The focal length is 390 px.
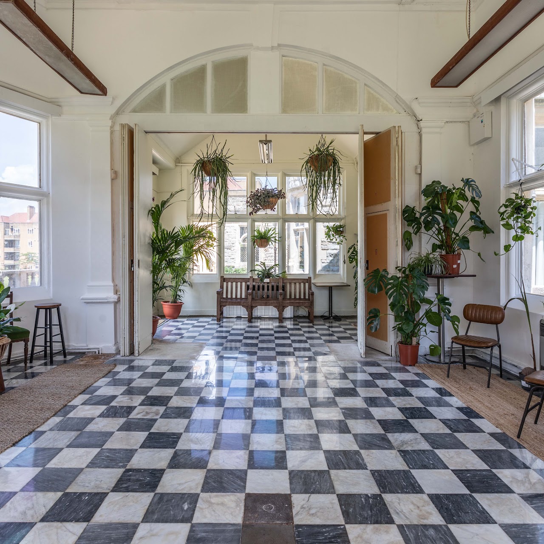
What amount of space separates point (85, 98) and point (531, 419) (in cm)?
589

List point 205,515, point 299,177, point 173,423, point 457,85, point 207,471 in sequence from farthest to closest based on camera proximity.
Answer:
point 299,177
point 457,85
point 173,423
point 207,471
point 205,515

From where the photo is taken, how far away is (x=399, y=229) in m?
4.94

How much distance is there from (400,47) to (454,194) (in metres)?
2.09

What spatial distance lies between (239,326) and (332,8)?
5096mm

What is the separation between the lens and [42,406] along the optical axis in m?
3.37

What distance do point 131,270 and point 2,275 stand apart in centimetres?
147

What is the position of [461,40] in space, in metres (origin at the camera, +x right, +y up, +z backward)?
(2.41, 2.95, -5.00)

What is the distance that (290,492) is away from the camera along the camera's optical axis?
85.6 inches

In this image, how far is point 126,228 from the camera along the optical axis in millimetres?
5062

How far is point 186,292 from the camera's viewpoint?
843 cm

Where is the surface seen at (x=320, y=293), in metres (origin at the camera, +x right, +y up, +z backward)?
(1.02, -0.46, -8.37)

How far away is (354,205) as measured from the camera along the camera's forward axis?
825 centimetres

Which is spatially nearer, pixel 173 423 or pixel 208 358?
pixel 173 423

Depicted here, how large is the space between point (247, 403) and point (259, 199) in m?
4.52

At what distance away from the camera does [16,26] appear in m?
3.37

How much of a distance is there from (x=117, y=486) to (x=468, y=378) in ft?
11.7

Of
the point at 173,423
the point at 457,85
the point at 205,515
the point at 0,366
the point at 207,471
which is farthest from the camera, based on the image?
the point at 457,85

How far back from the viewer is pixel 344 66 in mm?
5055

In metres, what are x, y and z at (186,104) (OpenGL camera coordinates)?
(-1.11, 2.17, -5.09)

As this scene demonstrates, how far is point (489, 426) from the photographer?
3.03 metres

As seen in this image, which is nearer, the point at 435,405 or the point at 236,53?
the point at 435,405
